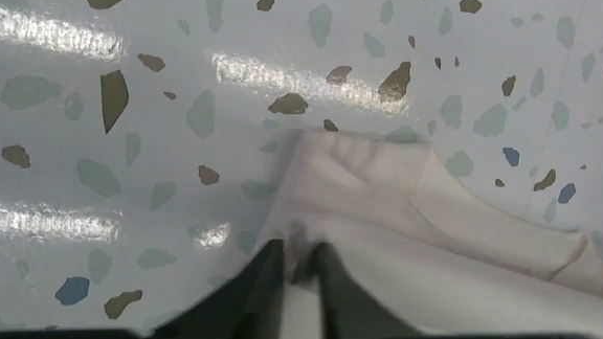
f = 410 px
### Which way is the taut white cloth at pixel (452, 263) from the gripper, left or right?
right

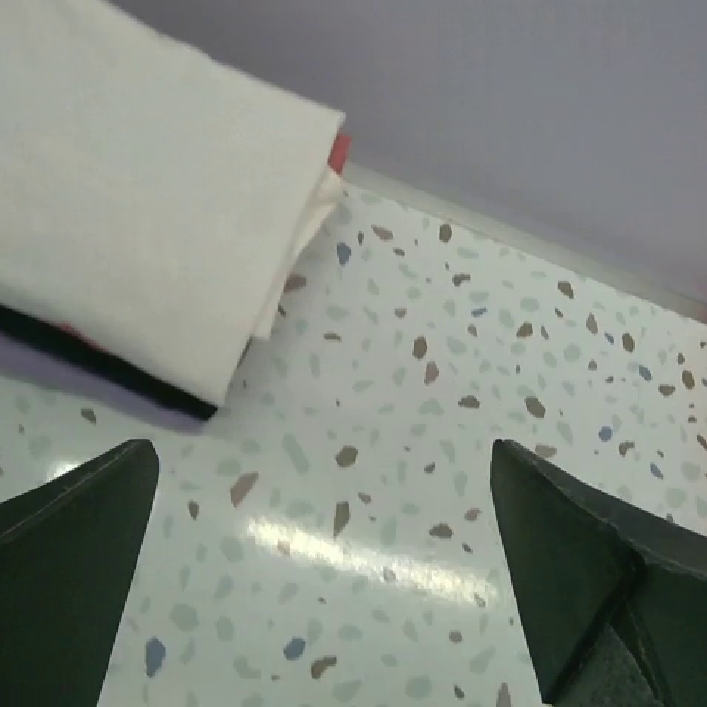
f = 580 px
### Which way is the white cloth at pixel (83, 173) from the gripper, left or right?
left

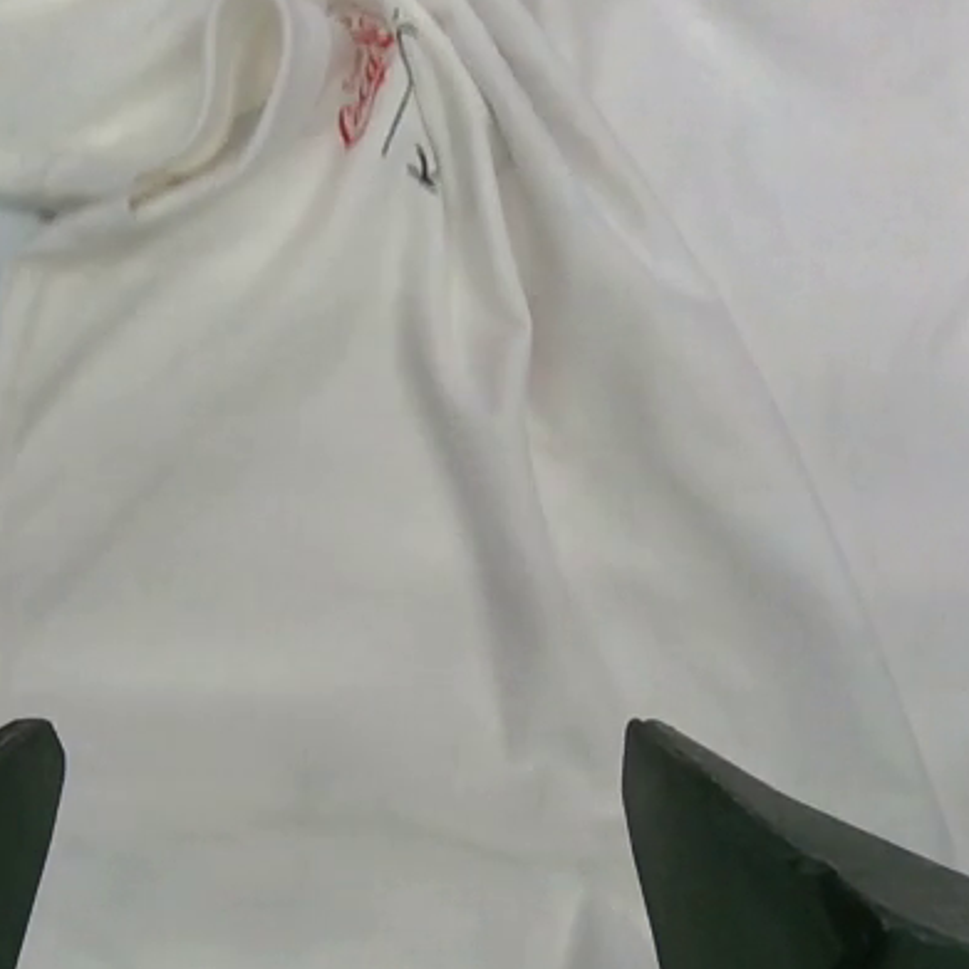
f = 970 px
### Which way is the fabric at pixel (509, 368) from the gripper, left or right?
right

